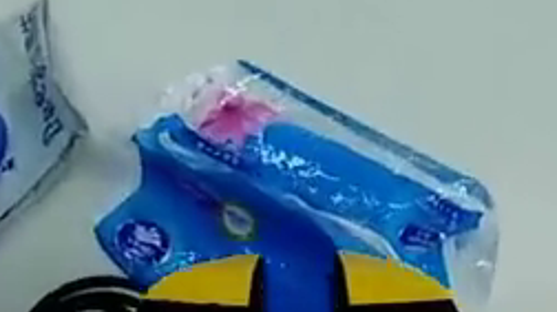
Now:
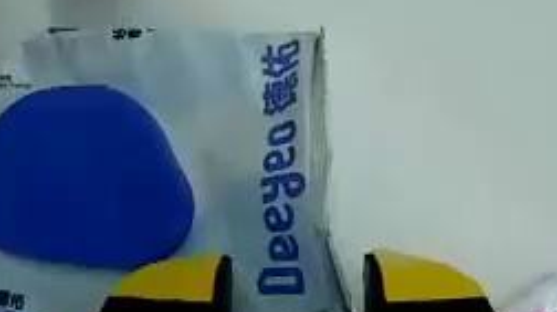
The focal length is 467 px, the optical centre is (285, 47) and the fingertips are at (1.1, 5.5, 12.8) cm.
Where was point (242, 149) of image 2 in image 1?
[21, 79]
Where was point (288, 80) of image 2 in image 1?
[34, 28]
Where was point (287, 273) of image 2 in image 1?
[53, 123]
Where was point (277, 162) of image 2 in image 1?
[35, 70]
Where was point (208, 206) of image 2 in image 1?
[13, 120]
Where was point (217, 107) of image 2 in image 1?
[4, 64]
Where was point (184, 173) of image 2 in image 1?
out of view
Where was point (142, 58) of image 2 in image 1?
out of view
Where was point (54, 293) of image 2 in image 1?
out of view
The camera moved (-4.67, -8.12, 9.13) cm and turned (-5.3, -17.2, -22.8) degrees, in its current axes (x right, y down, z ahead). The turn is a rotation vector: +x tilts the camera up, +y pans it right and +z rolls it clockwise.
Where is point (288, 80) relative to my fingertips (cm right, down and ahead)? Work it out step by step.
In image 1: (34, 28)
Lens distortion: too large to triangulate
Depth: about 15.9 cm
Right of the camera = (x - centre x) * depth / focal length = (288 - 285) * 15.9 / 467 = 0.1 cm
Down from the camera = (y - centre y) * depth / focal length = (80 - 47) * 15.9 / 467 = 1.1 cm
From the fingertips = (right, down, depth) - fingertips = (0.1, 1.1, 15.9) - (1.1, 5.5, 12.8) = (-1.0, -4.4, 3.1) cm
Between the fingers? no
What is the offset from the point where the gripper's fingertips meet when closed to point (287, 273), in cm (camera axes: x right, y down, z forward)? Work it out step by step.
In image 1: (53, 123)
Lens distortion: too large to triangulate
Depth: about 12.5 cm
Right of the camera: about 0.1 cm
Down from the camera: about 6.6 cm
From the fingertips = (right, down, depth) - fingertips = (0.1, 6.6, 12.5) - (1.1, 5.5, 12.8) = (-1.0, 1.1, -0.3) cm
Between the fingers? maybe
